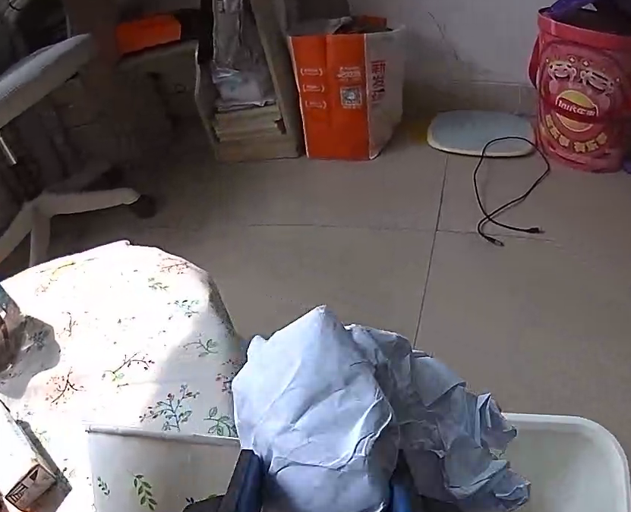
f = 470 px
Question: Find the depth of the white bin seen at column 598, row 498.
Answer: About 269 mm from the camera.

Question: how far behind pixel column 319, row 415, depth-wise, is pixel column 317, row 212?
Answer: I'd say 915 mm.

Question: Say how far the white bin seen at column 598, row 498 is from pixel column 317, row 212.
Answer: Roughly 830 mm in a straight line.

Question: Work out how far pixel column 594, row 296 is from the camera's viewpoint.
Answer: Around 702 mm.

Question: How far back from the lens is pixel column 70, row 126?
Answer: I'd say 1328 mm.

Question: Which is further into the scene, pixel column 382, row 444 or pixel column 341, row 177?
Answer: That's pixel column 341, row 177.

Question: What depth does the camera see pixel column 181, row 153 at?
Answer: It's about 1419 mm away.

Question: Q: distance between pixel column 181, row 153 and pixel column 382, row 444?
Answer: About 1433 mm apart.

